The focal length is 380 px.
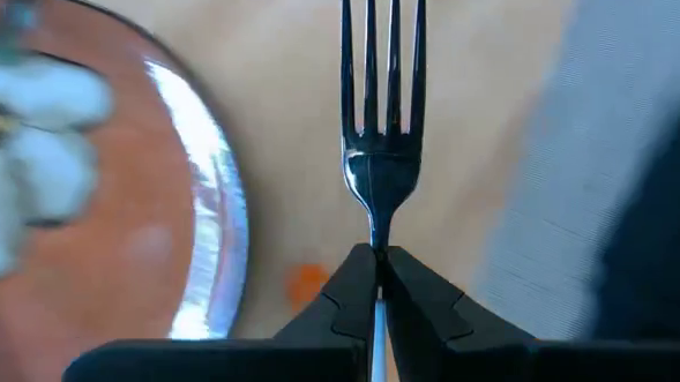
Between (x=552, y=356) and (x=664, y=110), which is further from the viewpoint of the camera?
(x=664, y=110)

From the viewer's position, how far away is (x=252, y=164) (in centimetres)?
18.7

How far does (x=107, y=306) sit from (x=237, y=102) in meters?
0.12

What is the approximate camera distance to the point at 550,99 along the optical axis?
0.633 feet

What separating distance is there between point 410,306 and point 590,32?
20.1 centimetres

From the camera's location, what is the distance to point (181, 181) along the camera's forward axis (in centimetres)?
17.5

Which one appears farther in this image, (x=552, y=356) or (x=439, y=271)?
(x=439, y=271)

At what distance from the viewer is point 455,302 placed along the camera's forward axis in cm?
6.9

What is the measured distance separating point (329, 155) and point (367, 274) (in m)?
0.11

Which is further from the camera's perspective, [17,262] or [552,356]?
[17,262]

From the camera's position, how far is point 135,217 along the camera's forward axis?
174mm

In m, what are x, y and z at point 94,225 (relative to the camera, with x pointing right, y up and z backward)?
(-0.115, -0.016, -0.173)

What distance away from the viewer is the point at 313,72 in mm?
191

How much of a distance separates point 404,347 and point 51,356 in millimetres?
178

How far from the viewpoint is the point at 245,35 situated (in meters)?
0.19

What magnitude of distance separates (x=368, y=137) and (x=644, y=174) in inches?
6.74

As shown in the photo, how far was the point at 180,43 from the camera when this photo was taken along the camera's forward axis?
0.628 ft

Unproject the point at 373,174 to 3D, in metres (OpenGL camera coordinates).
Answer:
(0.009, 0.004, -0.105)

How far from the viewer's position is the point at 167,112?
173 mm

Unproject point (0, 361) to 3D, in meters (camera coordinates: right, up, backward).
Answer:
(-0.156, -0.079, -0.170)

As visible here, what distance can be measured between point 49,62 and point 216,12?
0.08 meters
